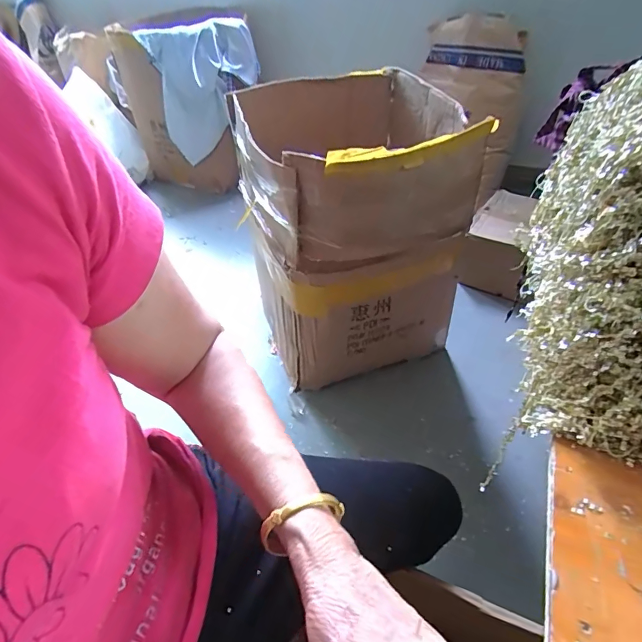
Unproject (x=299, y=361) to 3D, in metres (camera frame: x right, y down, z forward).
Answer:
(-0.051, 0.097, 0.986)

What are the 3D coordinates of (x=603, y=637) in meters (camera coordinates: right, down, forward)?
(0.178, 0.199, 0.261)

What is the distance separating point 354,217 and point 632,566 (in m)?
0.630

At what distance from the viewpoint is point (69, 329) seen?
185 millimetres

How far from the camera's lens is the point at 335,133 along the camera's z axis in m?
1.211

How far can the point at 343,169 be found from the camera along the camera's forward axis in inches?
27.10

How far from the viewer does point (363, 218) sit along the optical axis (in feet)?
2.561

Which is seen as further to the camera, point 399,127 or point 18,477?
point 399,127

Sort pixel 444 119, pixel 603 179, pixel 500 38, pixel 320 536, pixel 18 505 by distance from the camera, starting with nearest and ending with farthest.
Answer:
1. pixel 18 505
2. pixel 320 536
3. pixel 603 179
4. pixel 444 119
5. pixel 500 38

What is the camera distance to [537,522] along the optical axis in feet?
2.777

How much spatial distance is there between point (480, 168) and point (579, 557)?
2.374 feet

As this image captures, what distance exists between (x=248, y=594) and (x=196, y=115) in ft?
5.069

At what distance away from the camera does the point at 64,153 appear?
0.595 ft

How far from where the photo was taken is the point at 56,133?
17.7 centimetres

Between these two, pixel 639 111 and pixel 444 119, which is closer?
pixel 639 111

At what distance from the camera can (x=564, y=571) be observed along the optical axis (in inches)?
11.36

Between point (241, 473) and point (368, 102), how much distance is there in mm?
1032

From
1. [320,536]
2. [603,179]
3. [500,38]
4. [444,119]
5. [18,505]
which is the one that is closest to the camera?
[18,505]

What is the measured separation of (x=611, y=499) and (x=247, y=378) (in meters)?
0.301

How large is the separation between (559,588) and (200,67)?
169.8cm

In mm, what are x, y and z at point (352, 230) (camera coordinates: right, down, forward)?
(61, -174, 796)

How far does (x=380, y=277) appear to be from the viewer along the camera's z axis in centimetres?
87.6

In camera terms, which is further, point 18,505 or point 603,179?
point 603,179
